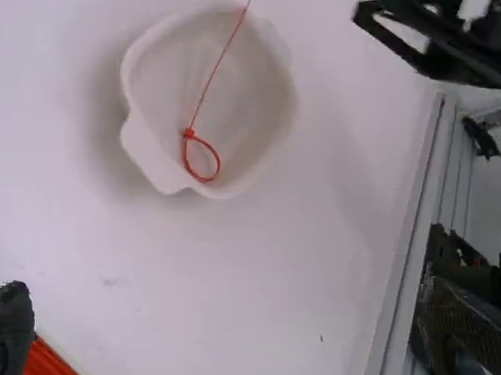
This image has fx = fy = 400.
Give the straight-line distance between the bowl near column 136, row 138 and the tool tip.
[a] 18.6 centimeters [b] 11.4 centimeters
a

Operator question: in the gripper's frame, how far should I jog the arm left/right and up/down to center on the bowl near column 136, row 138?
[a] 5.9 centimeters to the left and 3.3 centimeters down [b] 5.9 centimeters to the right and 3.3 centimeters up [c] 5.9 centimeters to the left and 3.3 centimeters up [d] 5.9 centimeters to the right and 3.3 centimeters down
a

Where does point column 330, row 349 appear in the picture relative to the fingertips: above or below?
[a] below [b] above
a

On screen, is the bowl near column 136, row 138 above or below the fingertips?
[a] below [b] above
b

